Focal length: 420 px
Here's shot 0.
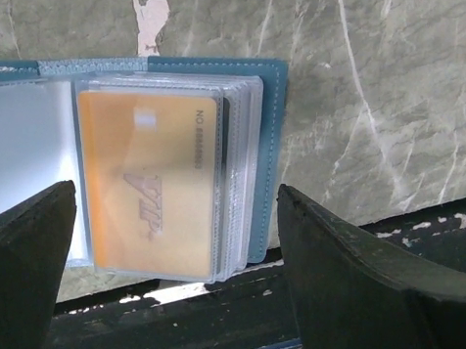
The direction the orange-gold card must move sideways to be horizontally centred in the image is right.
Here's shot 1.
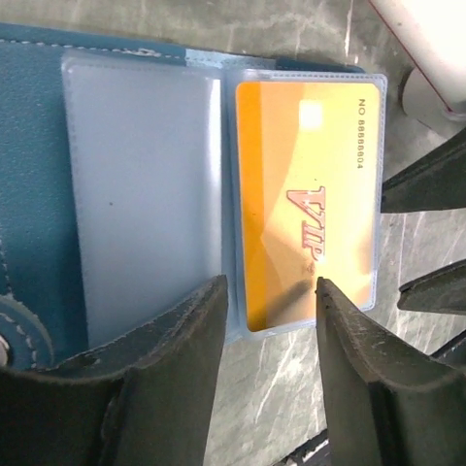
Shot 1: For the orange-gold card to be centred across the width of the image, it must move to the left.
